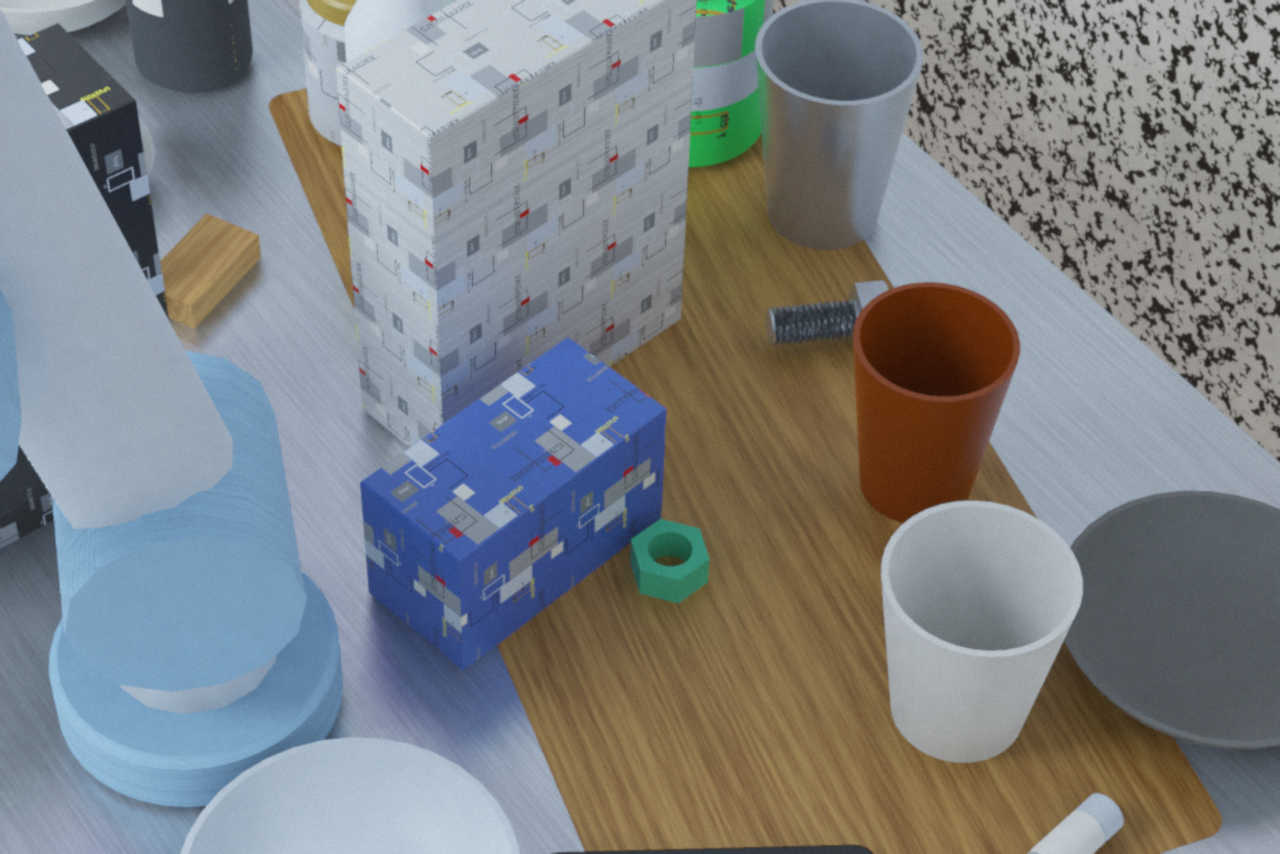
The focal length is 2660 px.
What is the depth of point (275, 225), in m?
1.369
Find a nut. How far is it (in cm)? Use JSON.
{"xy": [674, 545], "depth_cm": 121.9}
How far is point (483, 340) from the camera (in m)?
1.211
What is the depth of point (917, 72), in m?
1.296
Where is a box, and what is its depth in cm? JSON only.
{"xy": [513, 501], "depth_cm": 114.3}
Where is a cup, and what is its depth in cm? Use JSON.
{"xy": [832, 139], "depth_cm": 129.8}
